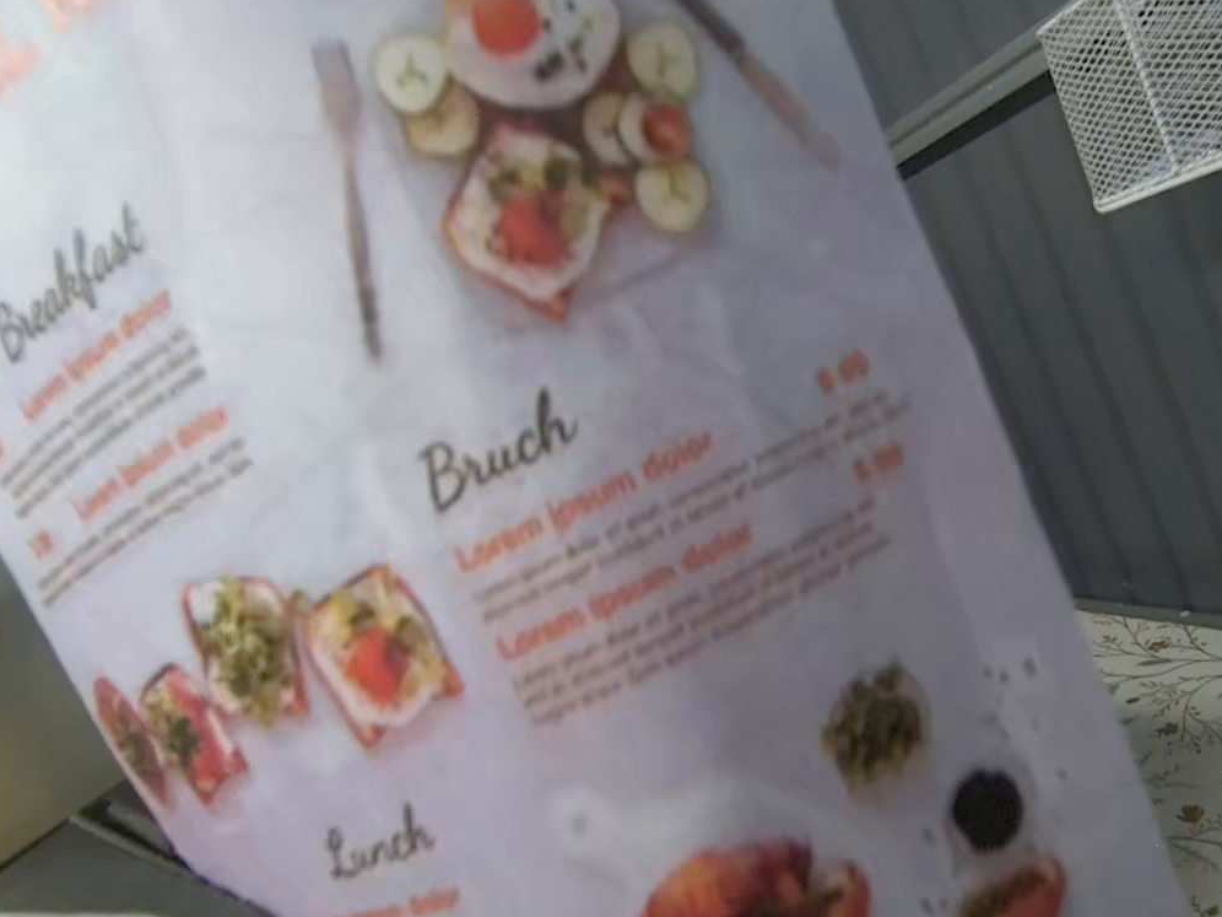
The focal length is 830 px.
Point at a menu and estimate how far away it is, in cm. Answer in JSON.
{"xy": [322, 157], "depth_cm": 7.5}
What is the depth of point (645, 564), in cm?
8.1
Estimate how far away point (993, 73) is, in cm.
65.0
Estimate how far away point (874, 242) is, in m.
0.085
